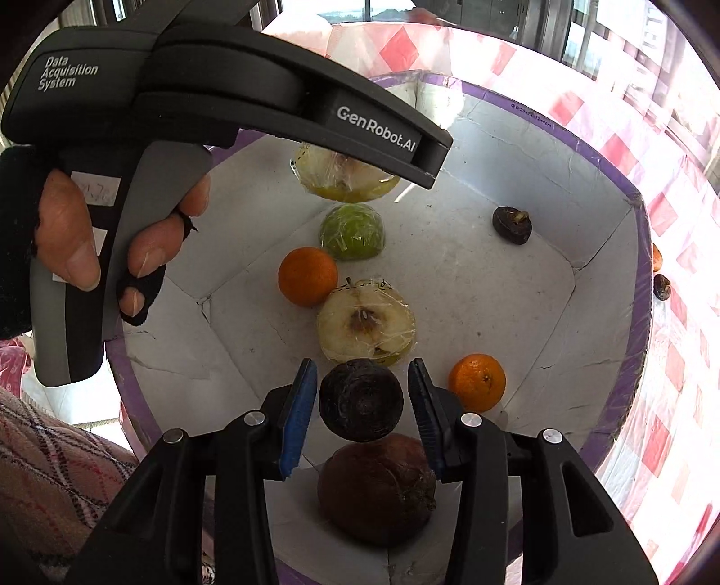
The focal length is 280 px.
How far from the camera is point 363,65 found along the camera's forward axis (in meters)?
0.208

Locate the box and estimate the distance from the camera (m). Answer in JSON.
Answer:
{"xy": [573, 191], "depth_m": 0.181}

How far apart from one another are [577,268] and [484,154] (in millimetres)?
150

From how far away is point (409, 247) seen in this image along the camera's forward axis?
0.243 m

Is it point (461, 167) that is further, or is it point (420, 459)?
point (461, 167)

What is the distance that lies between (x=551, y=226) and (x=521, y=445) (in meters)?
0.242

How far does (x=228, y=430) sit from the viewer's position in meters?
0.068

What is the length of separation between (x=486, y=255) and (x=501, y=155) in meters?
0.106

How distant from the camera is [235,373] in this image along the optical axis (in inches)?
7.56

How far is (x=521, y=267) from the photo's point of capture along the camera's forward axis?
0.746 ft

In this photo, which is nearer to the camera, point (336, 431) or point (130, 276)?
point (130, 276)

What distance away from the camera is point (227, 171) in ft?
0.555

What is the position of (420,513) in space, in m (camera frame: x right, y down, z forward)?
(0.029, 0.105, 0.103)

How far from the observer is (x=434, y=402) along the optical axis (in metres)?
0.086

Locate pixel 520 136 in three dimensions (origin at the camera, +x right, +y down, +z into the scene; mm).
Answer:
(148, -151, 193)

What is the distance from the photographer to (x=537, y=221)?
0.773ft

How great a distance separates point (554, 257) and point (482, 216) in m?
0.088
